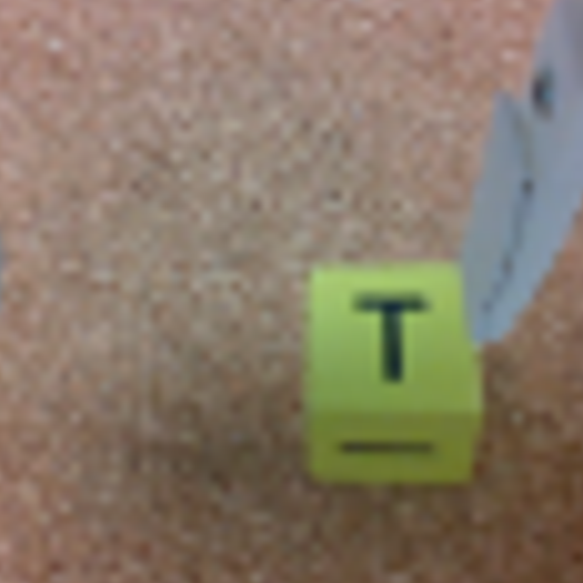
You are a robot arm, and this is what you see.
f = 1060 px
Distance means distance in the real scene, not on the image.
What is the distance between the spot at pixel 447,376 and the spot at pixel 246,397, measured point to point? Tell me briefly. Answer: They're about 5.6 cm apart.
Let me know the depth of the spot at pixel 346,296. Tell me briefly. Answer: It's roughly 22.0 cm from the lens.
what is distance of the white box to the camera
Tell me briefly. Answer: I can't find the white box in this picture.
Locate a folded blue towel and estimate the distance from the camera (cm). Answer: I'd need a view that shows the folded blue towel, and this one doesn't.
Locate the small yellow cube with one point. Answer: 397,366
